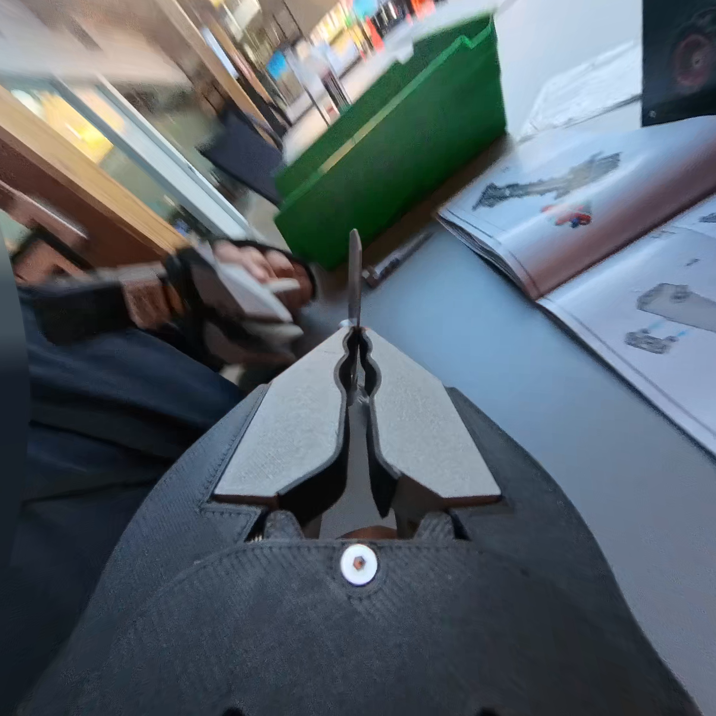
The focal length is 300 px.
- From this vantage point, how far off is the point at x=204, y=401? Report lengths in metres. A rough figure will do.
- 0.34 m
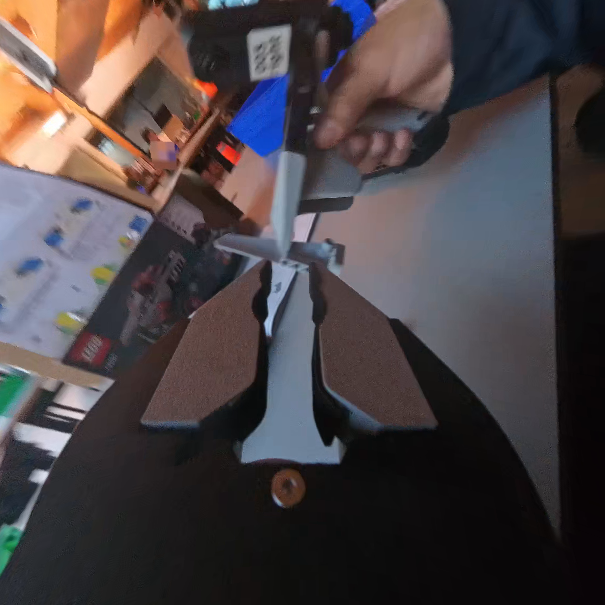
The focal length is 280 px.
- From this vantage point, how far off is the point at x=537, y=518? Report lengths in metres. A rough figure will do.
- 0.05 m
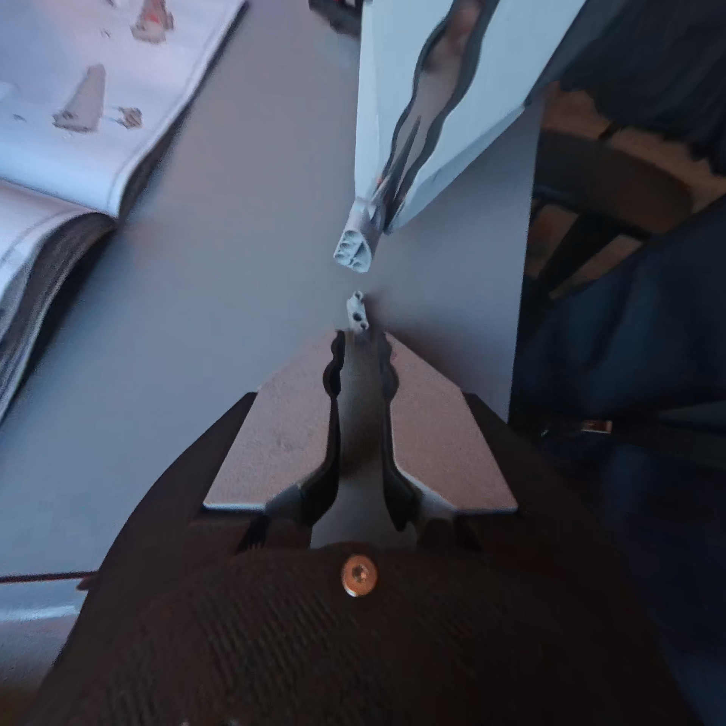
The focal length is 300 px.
- From this vantage point, how far off is the point at x=682, y=247? Report lengths in metres. A rough figure will do.
- 0.20 m
